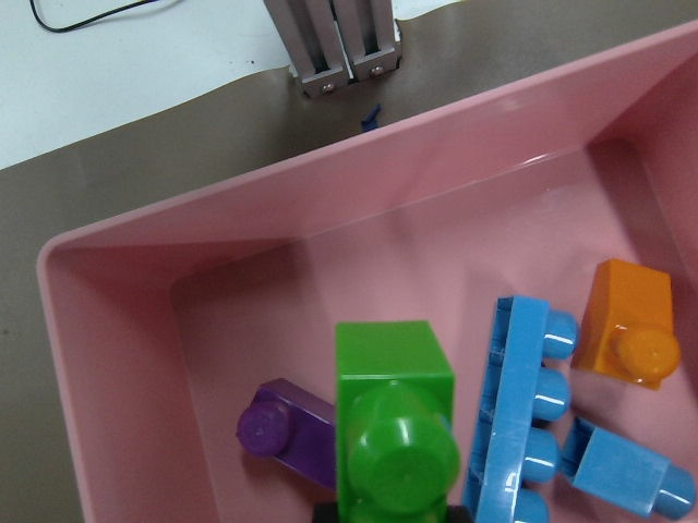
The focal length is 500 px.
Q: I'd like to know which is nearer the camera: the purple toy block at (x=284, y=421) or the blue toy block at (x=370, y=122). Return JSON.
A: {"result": "purple toy block"}
